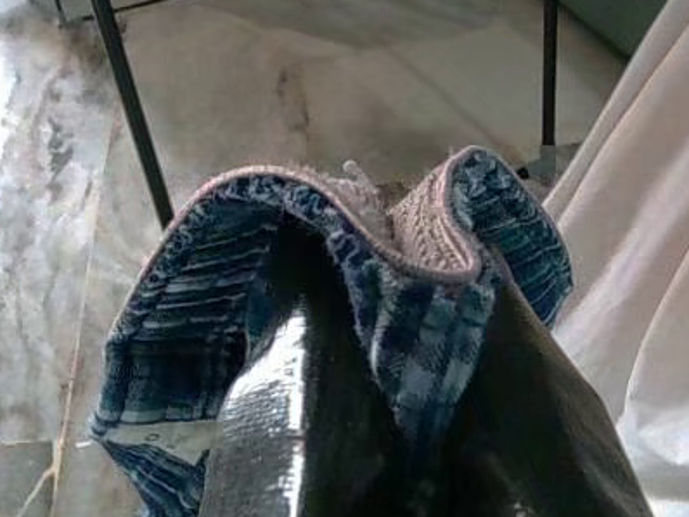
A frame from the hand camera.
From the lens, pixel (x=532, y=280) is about 9.7 cm away.
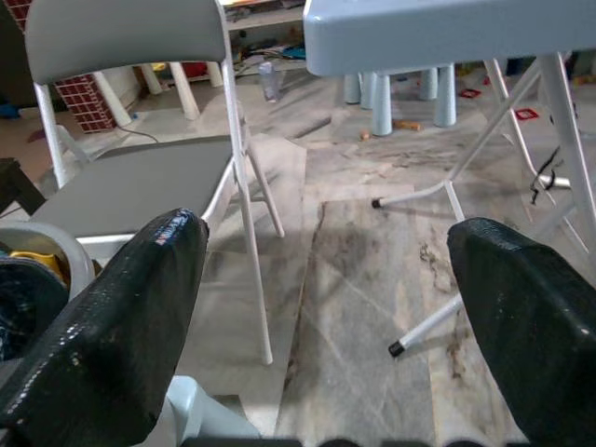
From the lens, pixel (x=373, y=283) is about 102.2 cm away.
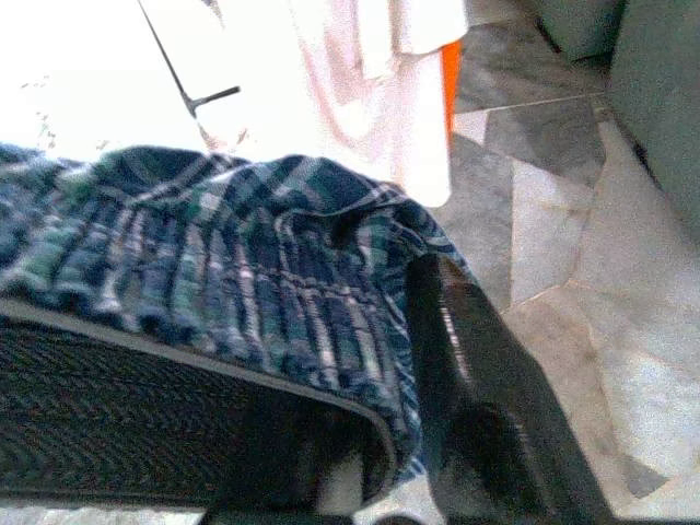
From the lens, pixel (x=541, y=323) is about 74.8 cm away.
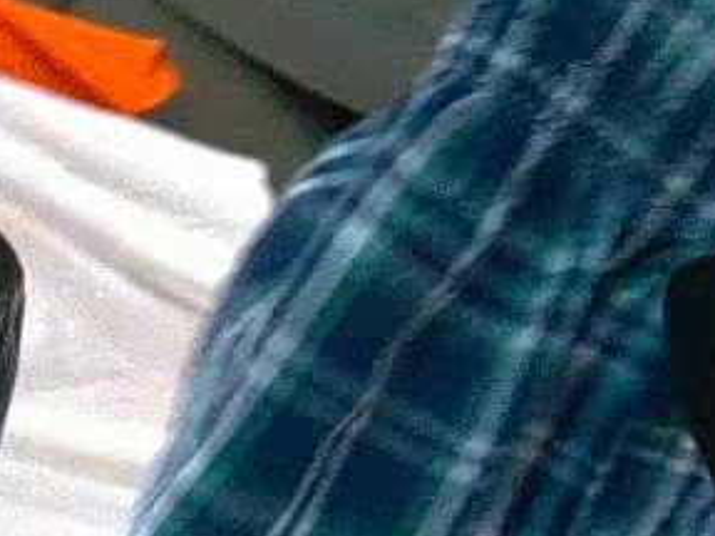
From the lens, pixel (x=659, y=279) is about 12.9 cm away.
